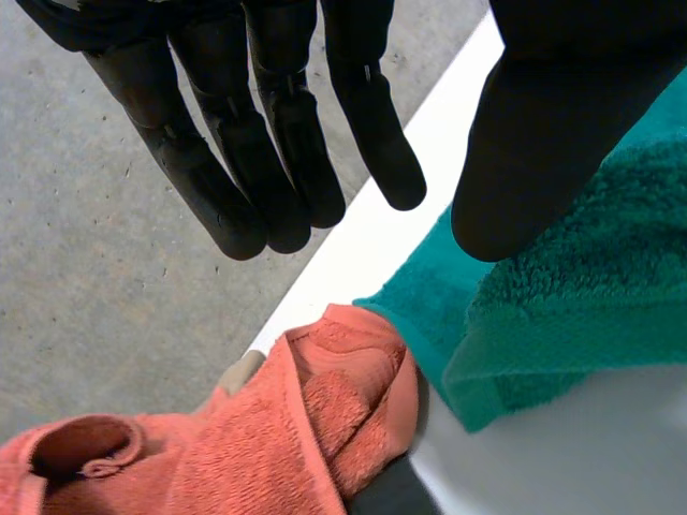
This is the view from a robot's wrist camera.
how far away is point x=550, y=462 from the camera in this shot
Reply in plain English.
Close to 0.16 m.
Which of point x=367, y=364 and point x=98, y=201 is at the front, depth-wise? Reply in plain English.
Pretty sure it's point x=367, y=364.
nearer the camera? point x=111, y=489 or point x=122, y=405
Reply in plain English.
Should be point x=111, y=489.
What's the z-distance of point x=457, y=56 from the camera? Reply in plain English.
The depth is 0.70 m.
